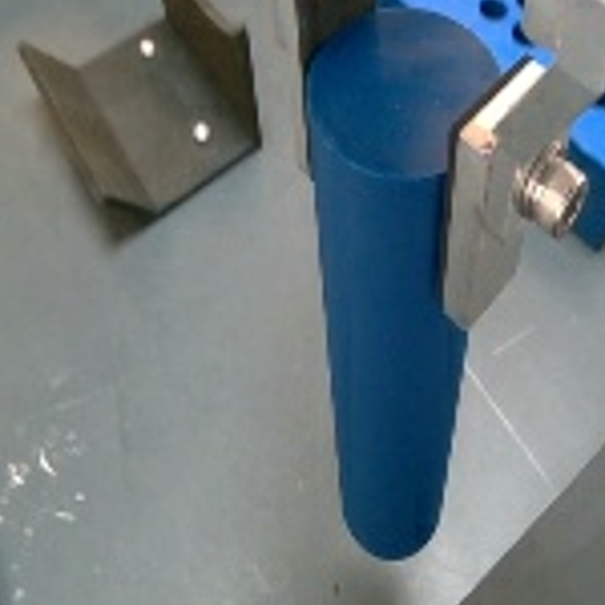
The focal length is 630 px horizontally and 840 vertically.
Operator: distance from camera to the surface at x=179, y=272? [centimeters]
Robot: 39.2 cm
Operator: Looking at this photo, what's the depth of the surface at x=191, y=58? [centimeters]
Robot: 45.5 cm
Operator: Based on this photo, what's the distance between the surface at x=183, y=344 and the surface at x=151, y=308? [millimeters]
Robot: 28 mm
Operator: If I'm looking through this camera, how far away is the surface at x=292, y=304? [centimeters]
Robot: 37.7 cm
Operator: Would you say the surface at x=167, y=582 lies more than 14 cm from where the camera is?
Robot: yes
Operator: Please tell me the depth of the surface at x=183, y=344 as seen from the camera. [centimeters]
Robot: 37.0 cm
